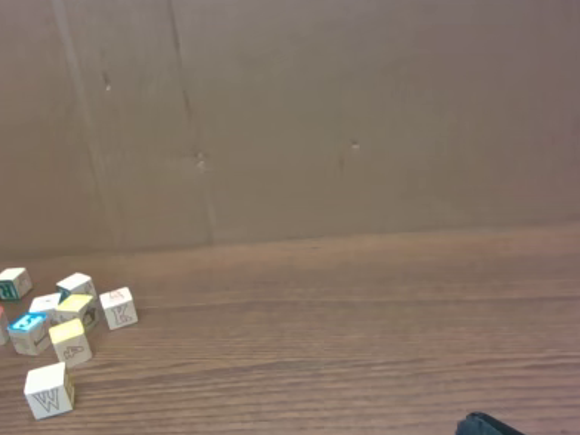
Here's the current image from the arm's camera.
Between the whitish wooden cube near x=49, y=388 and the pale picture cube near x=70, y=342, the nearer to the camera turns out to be the whitish wooden cube.
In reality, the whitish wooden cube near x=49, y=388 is 3.6 cm wide.
